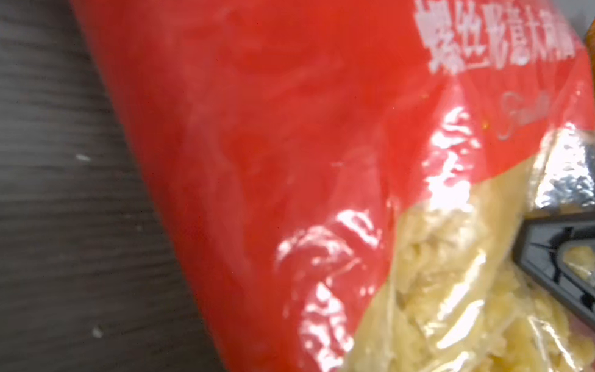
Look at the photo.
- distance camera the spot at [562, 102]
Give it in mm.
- Around 140 mm.
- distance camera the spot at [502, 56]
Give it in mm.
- Around 109 mm.
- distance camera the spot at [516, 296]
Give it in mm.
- Around 126 mm.
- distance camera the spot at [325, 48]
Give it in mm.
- Around 69 mm.
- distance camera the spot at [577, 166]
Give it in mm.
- Around 144 mm.
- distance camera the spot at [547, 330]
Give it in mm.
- Around 132 mm.
